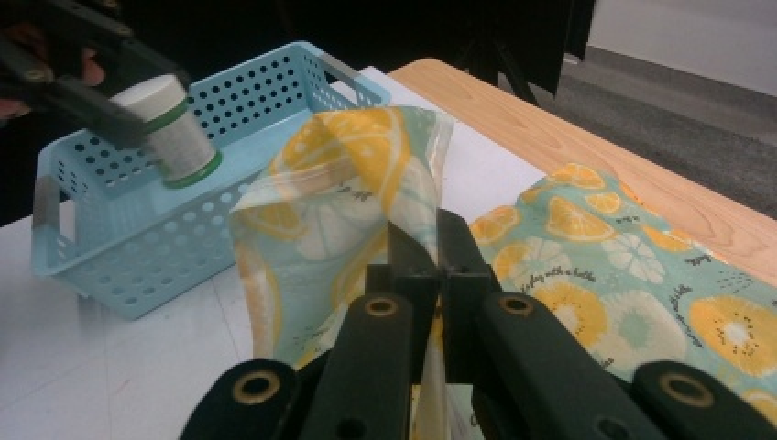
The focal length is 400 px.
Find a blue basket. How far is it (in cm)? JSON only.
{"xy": [112, 257], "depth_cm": 27.7}
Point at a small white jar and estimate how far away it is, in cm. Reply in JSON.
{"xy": [176, 129], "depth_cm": 21.6}
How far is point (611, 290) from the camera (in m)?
0.238
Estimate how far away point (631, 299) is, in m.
0.233
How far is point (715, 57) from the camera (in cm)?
129.5
